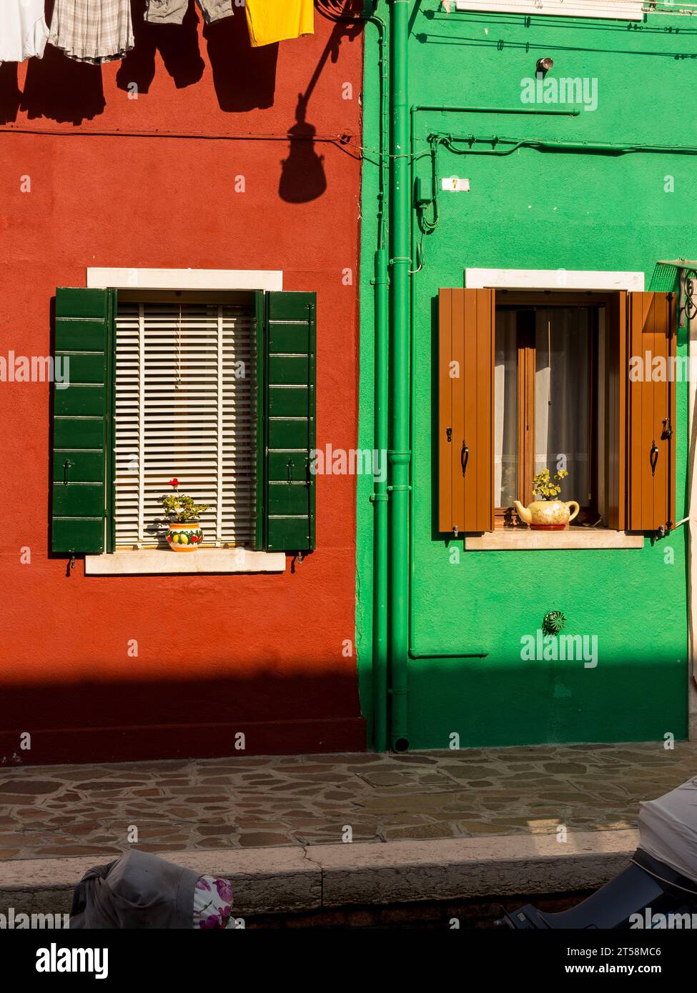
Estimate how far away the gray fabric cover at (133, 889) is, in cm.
307.2
